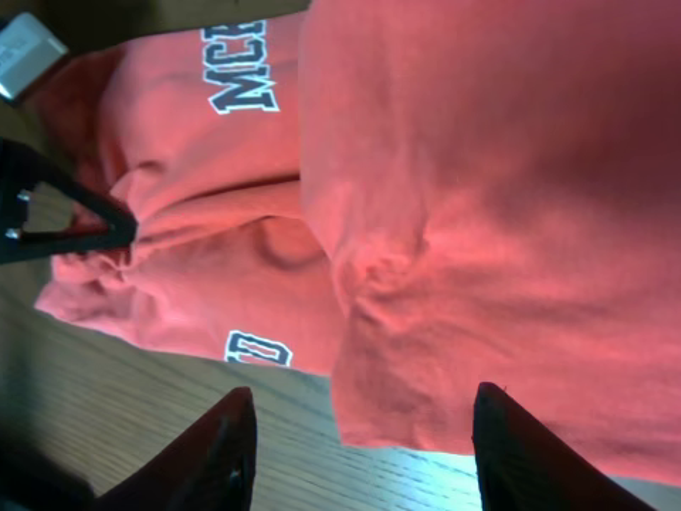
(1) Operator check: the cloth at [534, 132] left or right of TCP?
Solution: right
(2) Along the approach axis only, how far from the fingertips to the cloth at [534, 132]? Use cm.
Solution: 10.5
